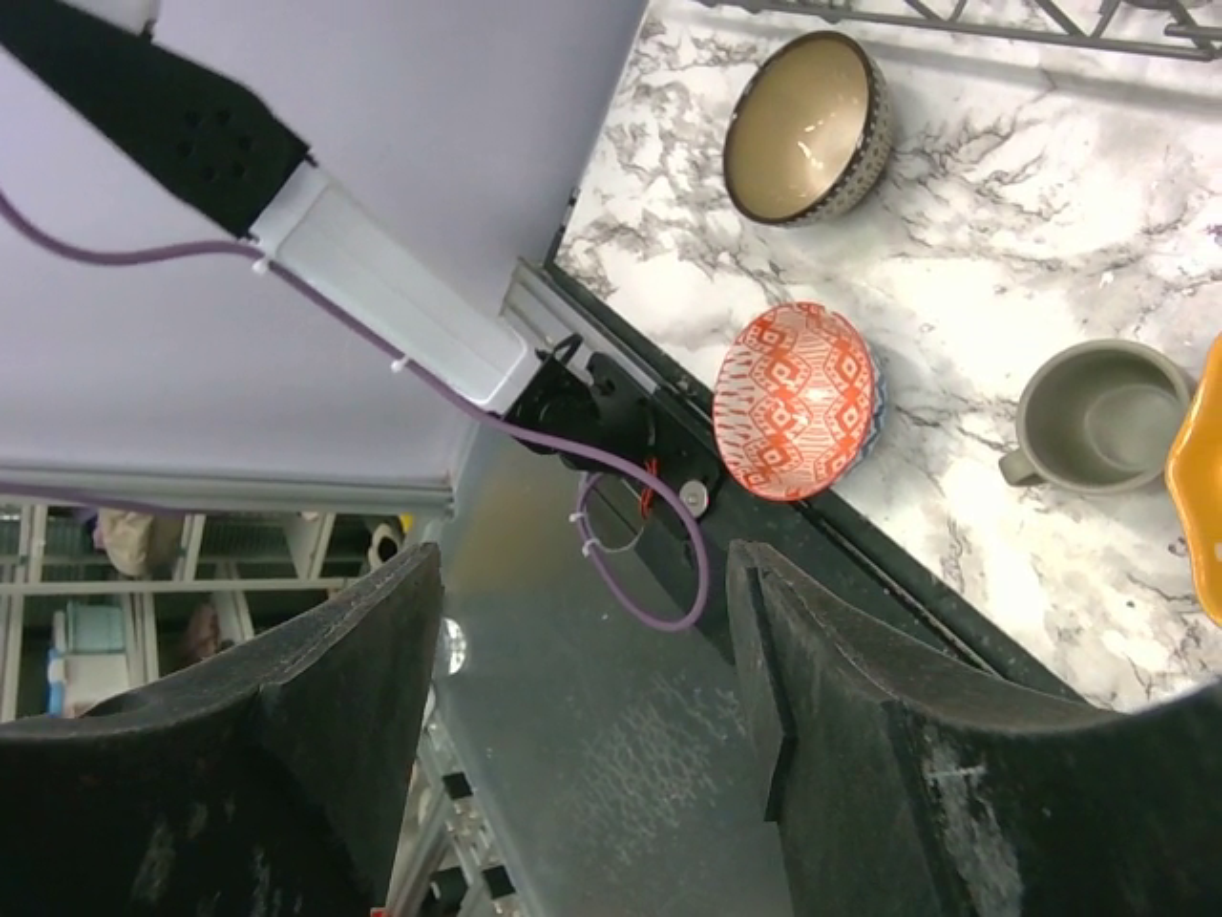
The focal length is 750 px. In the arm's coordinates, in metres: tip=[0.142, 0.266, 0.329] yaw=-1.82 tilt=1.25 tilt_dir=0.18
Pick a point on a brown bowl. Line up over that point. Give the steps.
Brown bowl: at (810, 128)
Spot straight below the gripper: (1145, 574)
Offset right in the image ~ -0.145 m
Offset up in the image ~ 0.293 m
Image right, in the arm's axes = (cos(yaw), sin(yaw)) = (cos(-1.82), sin(-1.82)) = (-0.247, -0.969)
Image up, in the arm's axes = (-sin(yaw), cos(yaw)) = (0.969, -0.247)
Move = offset right * image right + offset up * image up = -0.145 * (-0.247, -0.969) + 0.293 * (0.969, -0.247) = (0.320, 0.068) m
New position = tip + move = (0.142, 0.266) + (0.320, 0.068) = (0.462, 0.334) m
Length of the move = sqrt(0.320**2 + 0.068**2) = 0.327 m
Lined up to begin with (within 0.02 m)? 0.327 >= 0.02, so no
